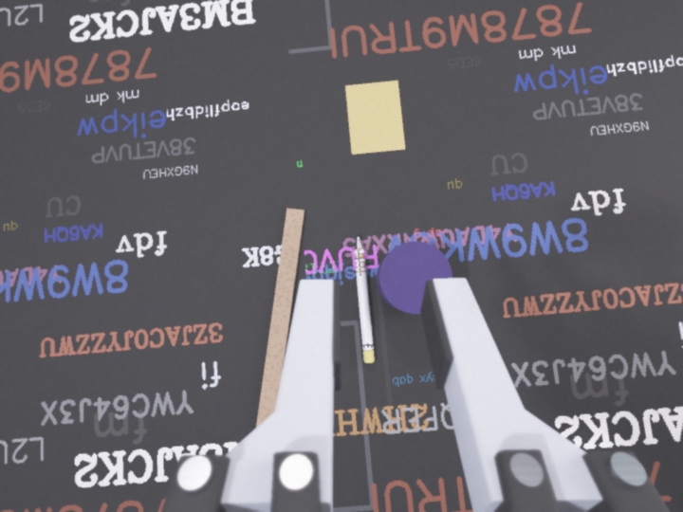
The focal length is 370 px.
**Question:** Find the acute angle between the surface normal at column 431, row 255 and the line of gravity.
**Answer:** 0 degrees

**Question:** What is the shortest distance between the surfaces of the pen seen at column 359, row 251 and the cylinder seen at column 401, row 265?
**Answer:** 7 mm

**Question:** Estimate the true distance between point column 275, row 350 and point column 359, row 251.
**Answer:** 93 mm

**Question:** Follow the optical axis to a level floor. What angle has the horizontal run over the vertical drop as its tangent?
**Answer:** 6 degrees

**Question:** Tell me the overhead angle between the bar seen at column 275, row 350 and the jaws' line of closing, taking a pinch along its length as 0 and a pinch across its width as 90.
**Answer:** 82 degrees

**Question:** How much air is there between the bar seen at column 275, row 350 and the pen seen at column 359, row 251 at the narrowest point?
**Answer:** 40 mm

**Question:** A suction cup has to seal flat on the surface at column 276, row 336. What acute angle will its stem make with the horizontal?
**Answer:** 90 degrees

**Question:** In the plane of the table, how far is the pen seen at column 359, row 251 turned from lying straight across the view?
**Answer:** 85 degrees

